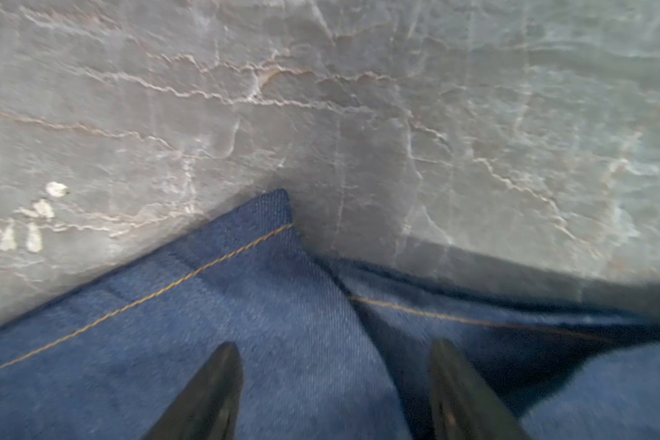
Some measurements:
Camera-to-denim @ (66, 382) range?

0.128m

Before grasping the denim @ (66, 382), should you move the gripper right? (Y/N)

N

Vertically, in the gripper's view, how far is the denim @ (66, 382) from the jaws' center line?

0.038m down

